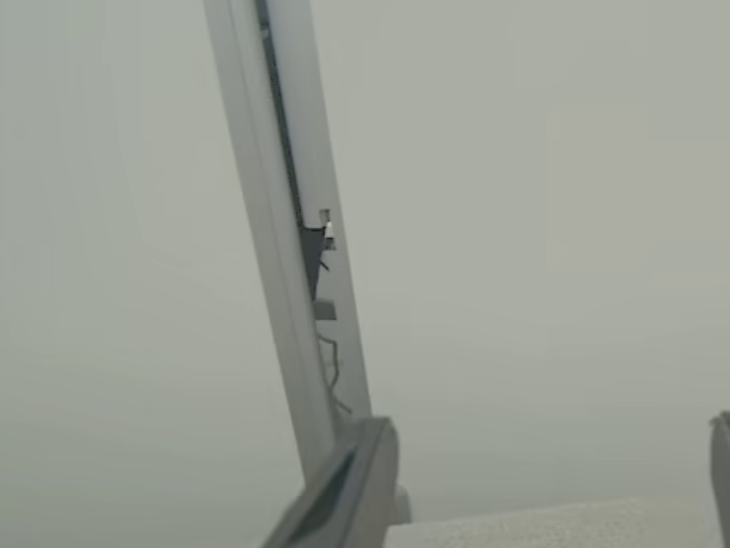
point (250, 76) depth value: 0.682 m
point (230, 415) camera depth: 0.739 m
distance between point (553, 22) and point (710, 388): 0.355 m
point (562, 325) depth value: 0.691 m
